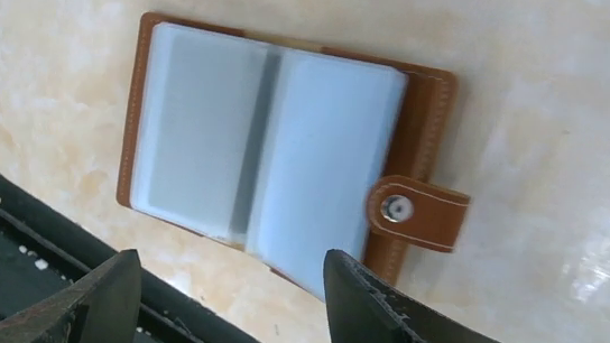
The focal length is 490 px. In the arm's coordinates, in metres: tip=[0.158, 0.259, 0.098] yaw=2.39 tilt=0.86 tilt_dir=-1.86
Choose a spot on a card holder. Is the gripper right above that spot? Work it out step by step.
Card holder: pixel (414, 211)
Spot straight below the gripper: (309, 220)
Offset right in the image ≈ 0.047 m
Offset up in the image ≈ 0.013 m
Image right, in the arm's axes = (cos(yaw), sin(yaw)) = (cos(2.39), sin(2.39)) = (-0.731, 0.683)
Image up, in the arm's axes = (-sin(yaw), cos(yaw)) = (-0.683, -0.731)
Move = offset right × image right + offset up × image up = 0.047 × (-0.731, 0.683) + 0.013 × (-0.683, -0.731) = (-0.043, 0.023) m
New position = tip + move = (0.158, 0.259) + (-0.043, 0.023) = (0.115, 0.282) m
Length of the move = √((-0.043)² + 0.023²) = 0.049 m
Lined up (within 0.02 m)? 0.049 ≥ 0.02, so no
